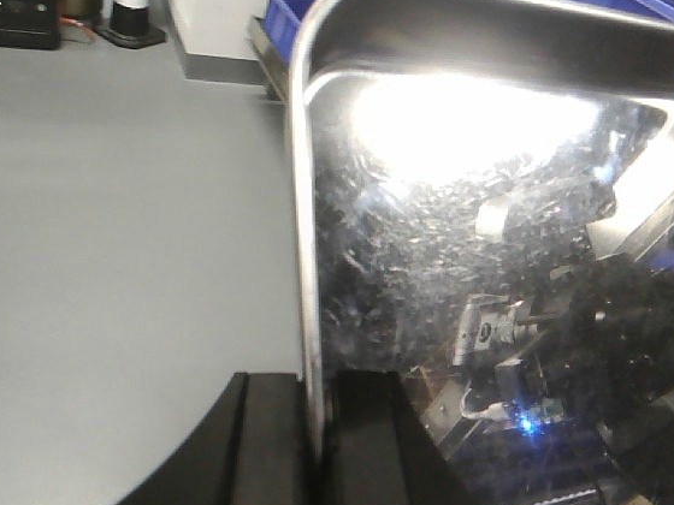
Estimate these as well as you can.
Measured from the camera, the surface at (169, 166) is 6 ft away.
